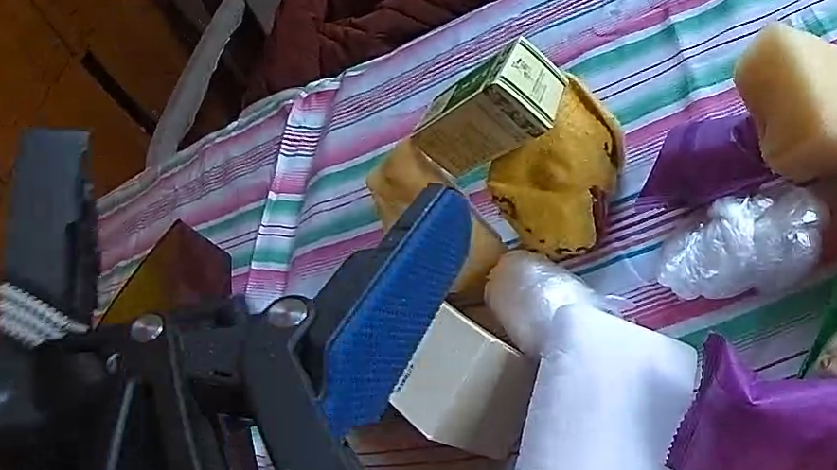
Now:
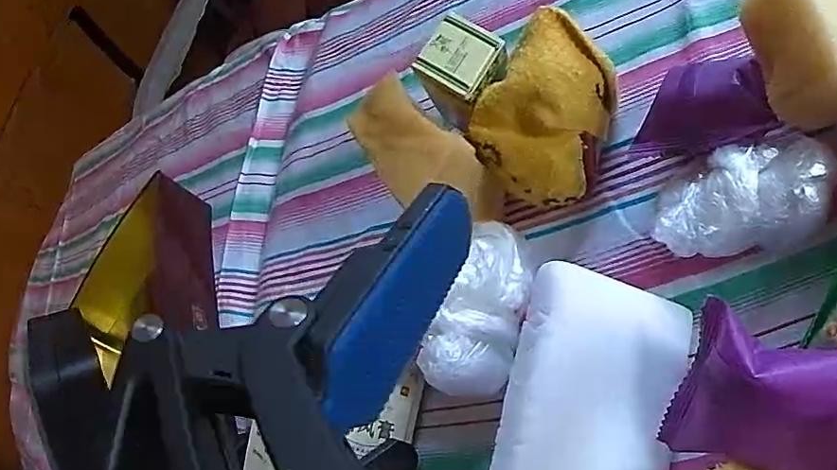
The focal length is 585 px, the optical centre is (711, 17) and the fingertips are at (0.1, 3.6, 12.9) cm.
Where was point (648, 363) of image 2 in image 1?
[655, 396]
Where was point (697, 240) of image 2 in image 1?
[699, 283]
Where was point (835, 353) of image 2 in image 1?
[828, 382]
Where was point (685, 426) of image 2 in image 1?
[691, 453]
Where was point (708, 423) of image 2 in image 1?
[711, 448]
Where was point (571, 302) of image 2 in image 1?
[584, 340]
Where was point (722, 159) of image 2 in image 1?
[721, 209]
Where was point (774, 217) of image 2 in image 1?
[769, 260]
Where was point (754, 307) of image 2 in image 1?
[752, 345]
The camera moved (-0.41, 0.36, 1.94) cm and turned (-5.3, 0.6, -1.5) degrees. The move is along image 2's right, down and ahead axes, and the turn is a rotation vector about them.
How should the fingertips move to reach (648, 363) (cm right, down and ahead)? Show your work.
Same point in image 1: (655, 396)
Lens distortion: too large to triangulate
Depth by eye ≈ 16.5 cm
Right of the camera ≈ -2.0 cm
Down from the camera ≈ 11.2 cm
Offset = (right, down, depth) - fingertips = (-2.0, 11.2, 16.5) - (0.1, 3.6, 12.9) = (-2.1, 7.6, 3.6) cm
Between the fingers? no
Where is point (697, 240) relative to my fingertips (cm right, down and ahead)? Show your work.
Same point in image 1: (699, 283)
Lens distortion: too large to triangulate
Depth by eye ≈ 18.8 cm
Right of the camera ≈ -0.5 cm
Down from the camera ≈ 7.6 cm
Offset = (right, down, depth) - fingertips = (-0.5, 7.6, 18.8) - (0.1, 3.6, 12.9) = (-0.6, 4.0, 5.9) cm
Between the fingers? no
